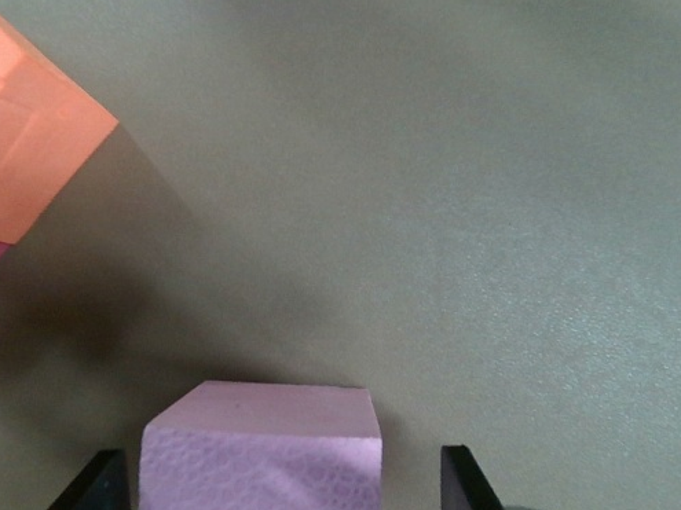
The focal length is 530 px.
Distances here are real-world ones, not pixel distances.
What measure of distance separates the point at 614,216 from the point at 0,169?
0.208 meters

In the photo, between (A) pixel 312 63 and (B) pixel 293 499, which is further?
(A) pixel 312 63

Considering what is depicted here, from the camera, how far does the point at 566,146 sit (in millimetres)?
195

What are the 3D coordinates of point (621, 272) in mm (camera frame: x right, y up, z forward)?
(99, -6, 191)

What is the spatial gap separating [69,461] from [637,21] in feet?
0.864

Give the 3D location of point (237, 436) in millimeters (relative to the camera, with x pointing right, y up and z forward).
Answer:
(-25, -44, 128)

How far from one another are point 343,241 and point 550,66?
0.325 feet

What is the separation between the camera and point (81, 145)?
19.0cm

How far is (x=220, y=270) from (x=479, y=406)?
4.13 inches

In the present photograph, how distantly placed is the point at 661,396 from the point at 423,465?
86 millimetres

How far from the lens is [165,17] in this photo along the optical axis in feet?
0.660

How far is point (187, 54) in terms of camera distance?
0.200 m

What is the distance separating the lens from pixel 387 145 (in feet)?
0.644

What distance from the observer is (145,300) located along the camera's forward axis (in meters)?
0.194

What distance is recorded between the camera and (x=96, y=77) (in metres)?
0.201

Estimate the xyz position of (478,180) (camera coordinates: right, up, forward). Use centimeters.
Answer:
(4.9, 2.7, 19.5)

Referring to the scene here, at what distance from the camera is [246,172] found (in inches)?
7.74

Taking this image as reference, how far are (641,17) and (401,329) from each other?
14.4 centimetres

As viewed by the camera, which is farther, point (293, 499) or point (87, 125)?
point (87, 125)

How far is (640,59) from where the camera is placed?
19.7 centimetres
